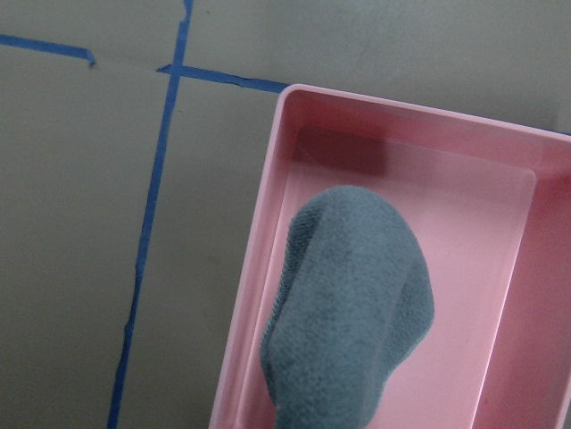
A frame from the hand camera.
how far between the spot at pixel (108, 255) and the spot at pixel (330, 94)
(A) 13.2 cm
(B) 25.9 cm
B
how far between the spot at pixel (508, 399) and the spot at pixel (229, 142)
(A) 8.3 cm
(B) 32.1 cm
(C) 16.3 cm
B
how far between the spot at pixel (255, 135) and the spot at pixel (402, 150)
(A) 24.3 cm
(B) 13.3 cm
B
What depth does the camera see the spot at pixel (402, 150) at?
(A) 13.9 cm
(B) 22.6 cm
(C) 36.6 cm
C
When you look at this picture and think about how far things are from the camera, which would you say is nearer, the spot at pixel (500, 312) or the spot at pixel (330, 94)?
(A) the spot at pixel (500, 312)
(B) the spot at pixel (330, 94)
B
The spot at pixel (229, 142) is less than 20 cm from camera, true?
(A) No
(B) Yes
A
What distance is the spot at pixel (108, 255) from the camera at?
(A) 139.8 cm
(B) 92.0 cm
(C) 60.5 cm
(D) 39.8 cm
D
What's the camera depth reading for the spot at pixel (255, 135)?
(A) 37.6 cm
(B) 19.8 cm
A
